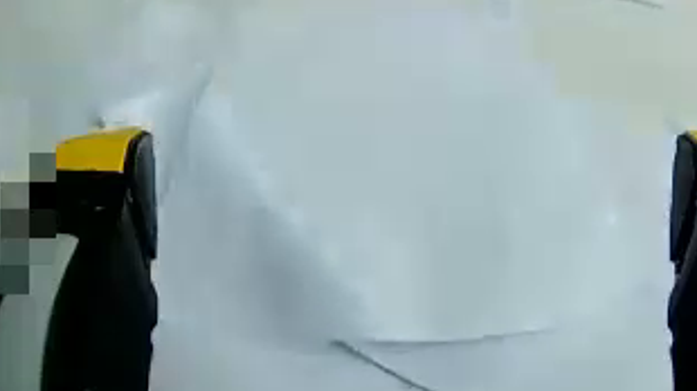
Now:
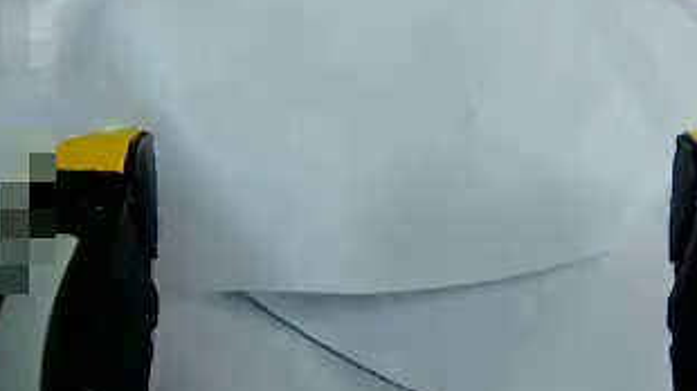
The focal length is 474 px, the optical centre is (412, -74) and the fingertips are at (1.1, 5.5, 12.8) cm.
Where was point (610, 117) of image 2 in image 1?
[618, 219]
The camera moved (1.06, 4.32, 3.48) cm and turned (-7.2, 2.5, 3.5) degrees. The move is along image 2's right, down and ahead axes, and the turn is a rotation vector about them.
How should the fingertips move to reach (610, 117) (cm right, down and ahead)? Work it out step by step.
Same point in image 1: (618, 219)
Lens distortion: too large to triangulate
Estimated depth ≈ 13.9 cm
Right of the camera ≈ 6.6 cm
Down from the camera ≈ 6.4 cm
Offset = (right, down, depth) − fingertips = (6.6, 6.4, 13.9) − (1.1, 5.5, 12.8) = (5.5, 0.9, 1.1) cm
Between the fingers? no
